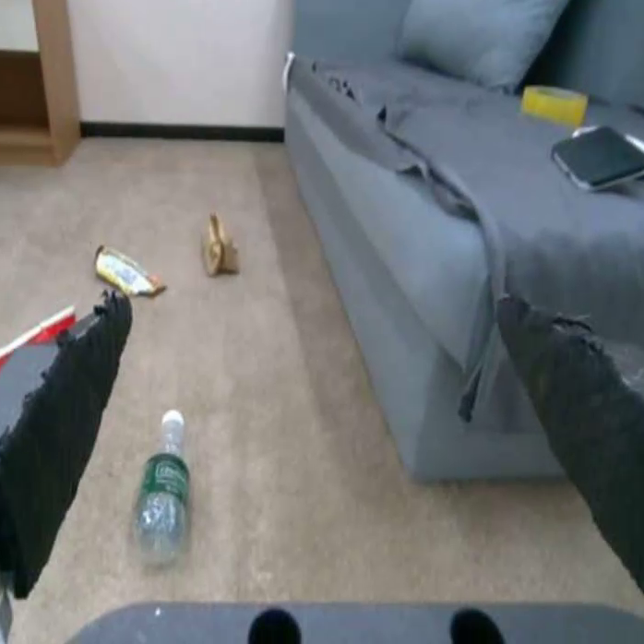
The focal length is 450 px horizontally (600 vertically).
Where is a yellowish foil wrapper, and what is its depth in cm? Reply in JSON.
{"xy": [127, 272], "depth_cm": 98.6}
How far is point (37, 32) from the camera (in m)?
1.381
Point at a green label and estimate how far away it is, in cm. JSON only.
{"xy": [162, 486], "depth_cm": 53.7}
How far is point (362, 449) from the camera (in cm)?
69.1
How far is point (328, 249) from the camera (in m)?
1.058
